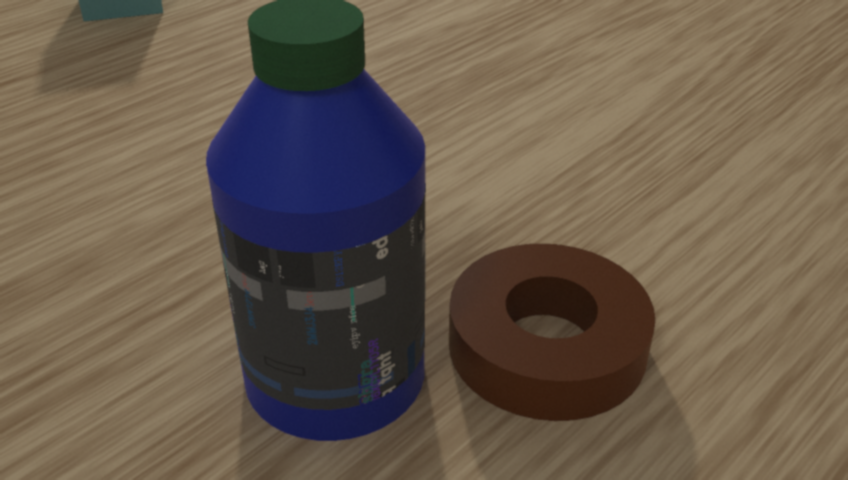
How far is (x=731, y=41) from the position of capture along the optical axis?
52.0 cm

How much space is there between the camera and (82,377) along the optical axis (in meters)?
0.309

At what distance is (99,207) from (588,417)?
0.748 feet

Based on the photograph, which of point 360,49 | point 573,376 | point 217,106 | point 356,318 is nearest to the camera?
point 360,49

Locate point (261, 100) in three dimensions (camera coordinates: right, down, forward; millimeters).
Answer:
(-43, -37, 235)

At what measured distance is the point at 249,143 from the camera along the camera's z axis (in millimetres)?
236

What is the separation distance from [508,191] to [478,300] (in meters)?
0.098

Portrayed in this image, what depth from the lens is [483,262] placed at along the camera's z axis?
329 millimetres

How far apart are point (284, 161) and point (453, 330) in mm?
101

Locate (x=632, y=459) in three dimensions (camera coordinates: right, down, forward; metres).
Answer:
(0.066, 0.069, 0.282)

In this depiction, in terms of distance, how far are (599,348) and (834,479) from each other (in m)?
0.081

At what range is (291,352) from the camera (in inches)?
10.41

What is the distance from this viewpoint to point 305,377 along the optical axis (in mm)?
270

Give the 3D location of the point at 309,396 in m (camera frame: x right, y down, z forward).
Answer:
(-0.035, 0.048, 0.275)

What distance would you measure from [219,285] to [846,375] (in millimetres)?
231

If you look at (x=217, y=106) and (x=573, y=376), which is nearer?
(x=573, y=376)

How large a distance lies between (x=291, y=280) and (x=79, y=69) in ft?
1.004

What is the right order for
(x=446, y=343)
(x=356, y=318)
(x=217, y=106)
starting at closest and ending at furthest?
(x=356, y=318) → (x=446, y=343) → (x=217, y=106)

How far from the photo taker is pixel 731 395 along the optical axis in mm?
303

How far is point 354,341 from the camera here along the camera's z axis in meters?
0.263

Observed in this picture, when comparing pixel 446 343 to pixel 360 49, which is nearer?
pixel 360 49

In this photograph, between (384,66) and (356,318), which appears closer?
(356,318)

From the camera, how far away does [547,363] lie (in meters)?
0.289
